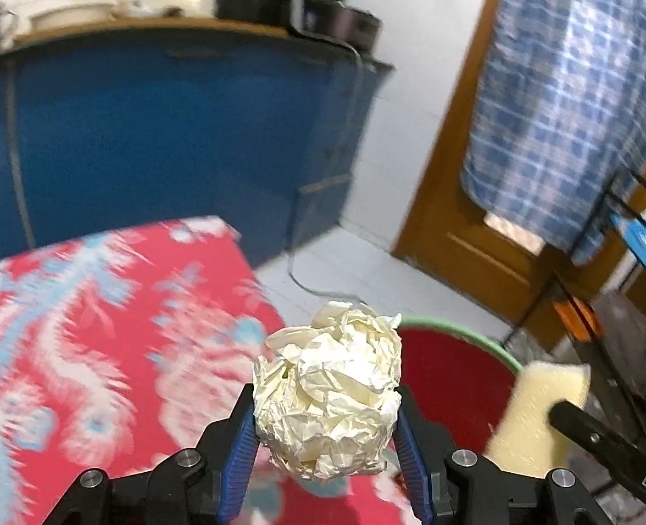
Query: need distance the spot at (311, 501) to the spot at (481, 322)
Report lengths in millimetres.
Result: Approx. 1306 millimetres
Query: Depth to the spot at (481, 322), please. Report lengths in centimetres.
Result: Approx. 128.8 centimetres
